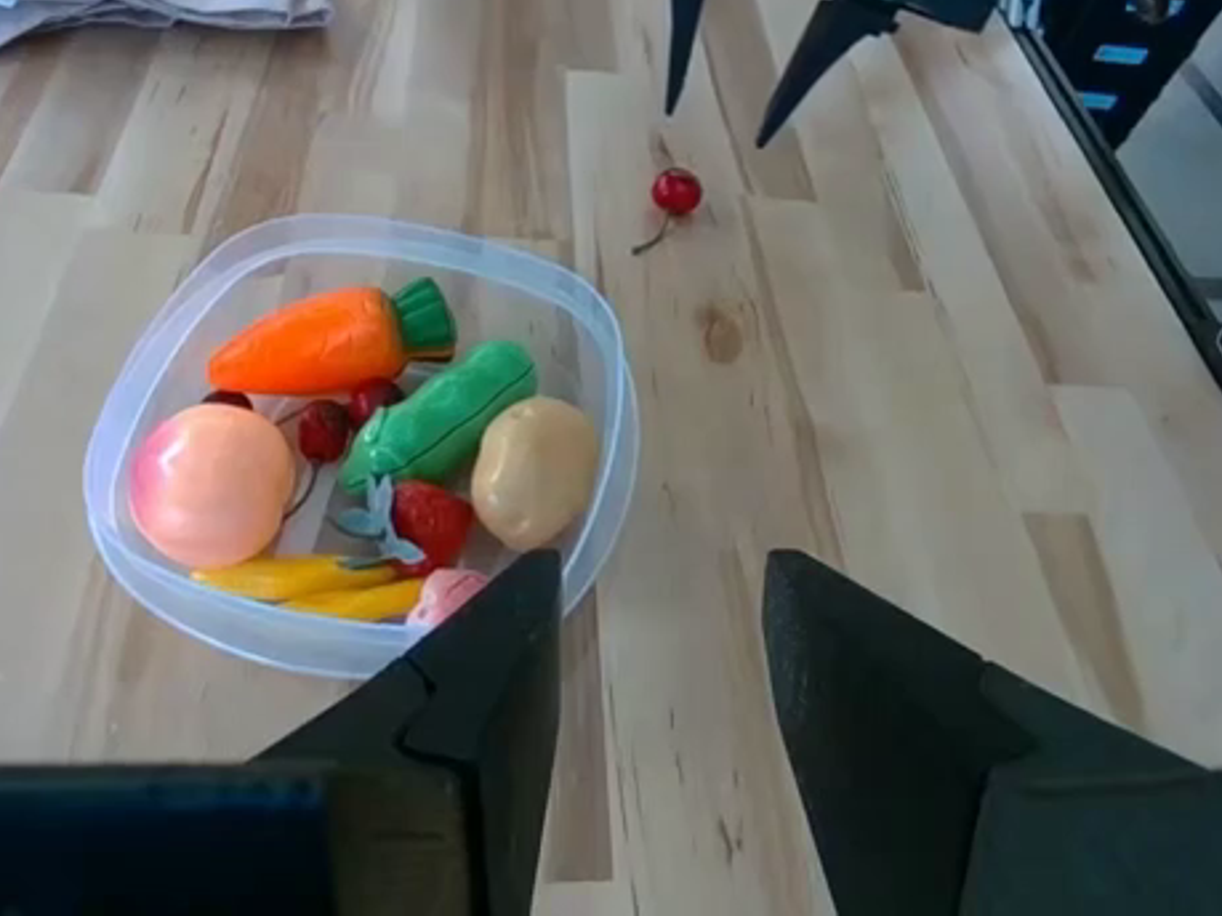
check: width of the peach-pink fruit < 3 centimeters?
Nope.
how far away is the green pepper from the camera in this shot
31.6 centimeters.
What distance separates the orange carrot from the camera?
Somewhere near 31.8 centimeters.
